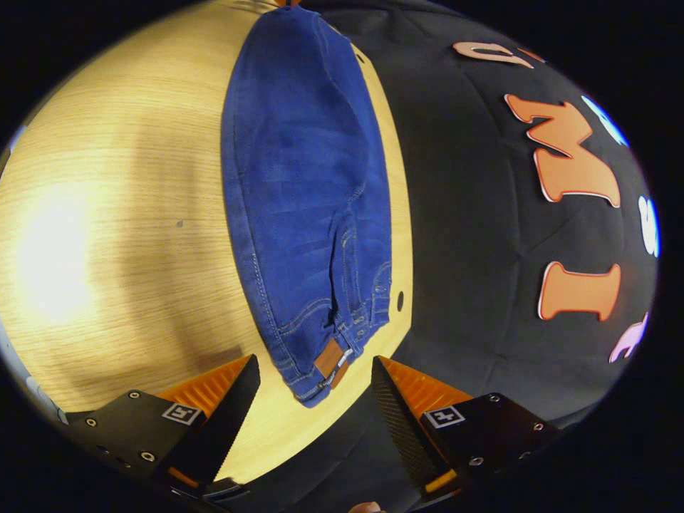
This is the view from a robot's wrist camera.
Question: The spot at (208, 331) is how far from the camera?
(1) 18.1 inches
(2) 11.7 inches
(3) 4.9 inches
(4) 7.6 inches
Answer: 3

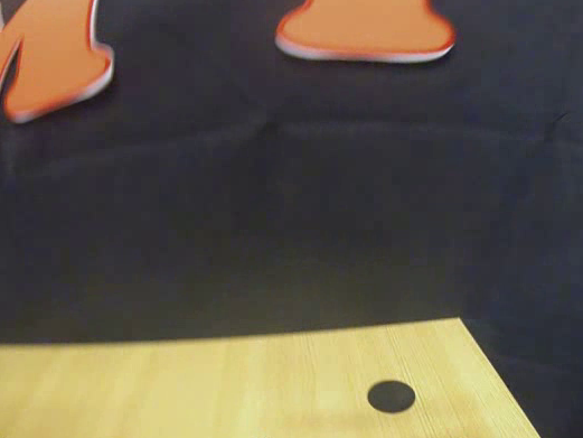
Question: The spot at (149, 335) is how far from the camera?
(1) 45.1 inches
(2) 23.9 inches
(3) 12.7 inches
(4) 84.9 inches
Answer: 2

